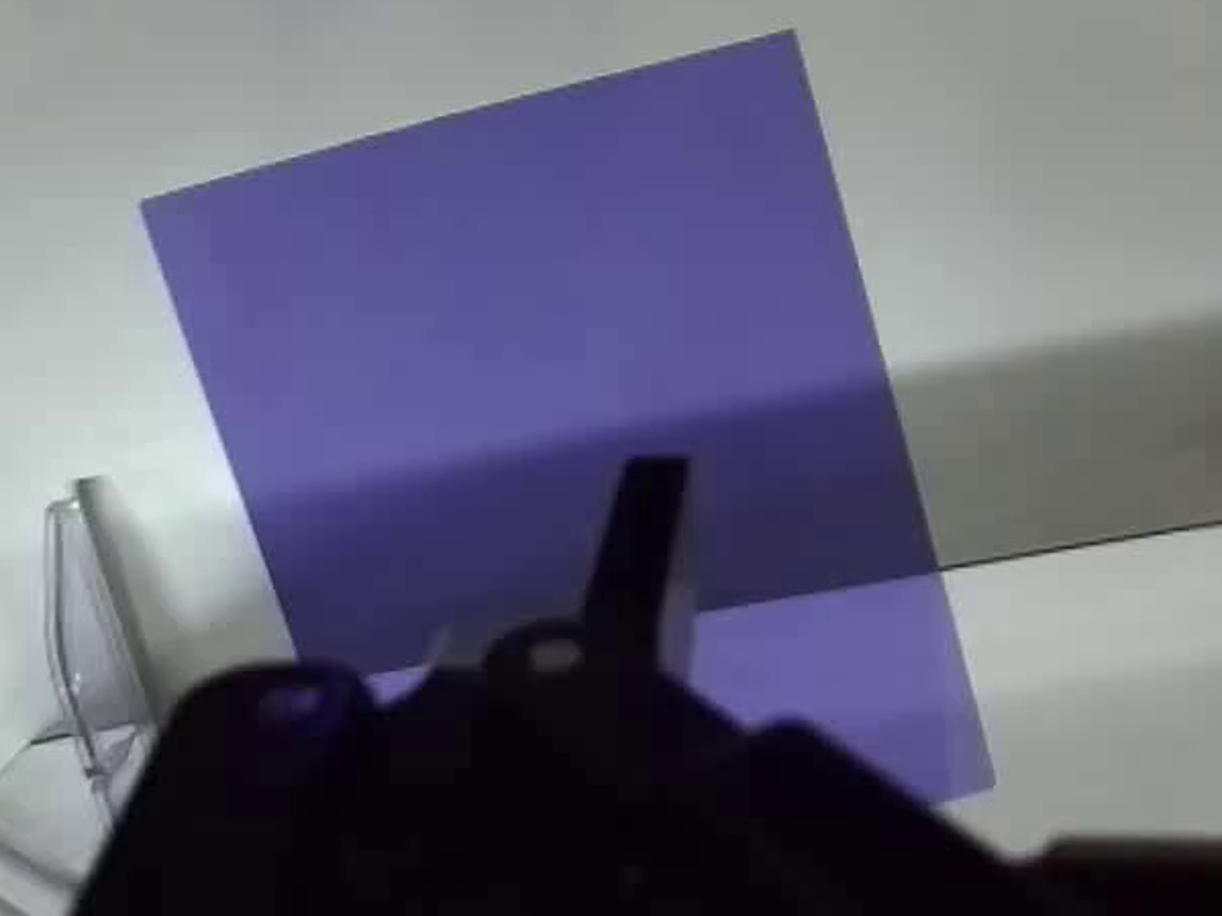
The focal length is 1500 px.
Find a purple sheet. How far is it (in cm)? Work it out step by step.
Location: (529, 290)
Endpoints: (269, 571), (892, 404)
Size in the image = sqrt((892 - 269)^2 + (571 - 404)^2) = 645 px
Physical size ≈ 25.8 cm
Distance = focal length * physical size / size in the image = 1500 * 25.8 / 645 = 60.0 cm
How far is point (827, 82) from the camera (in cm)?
57.8
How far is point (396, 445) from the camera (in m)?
0.593
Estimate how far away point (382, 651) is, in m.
0.608
